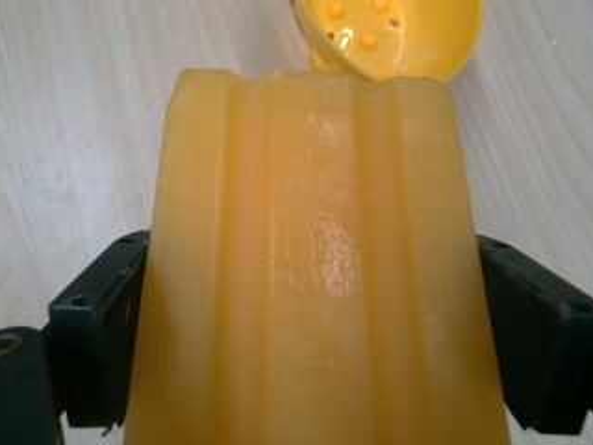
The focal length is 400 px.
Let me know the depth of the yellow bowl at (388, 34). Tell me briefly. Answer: I'd estimate 20.8 cm.
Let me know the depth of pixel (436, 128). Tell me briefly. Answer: I'd estimate 9.2 cm.
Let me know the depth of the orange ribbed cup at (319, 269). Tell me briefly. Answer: I'd estimate 8.0 cm.
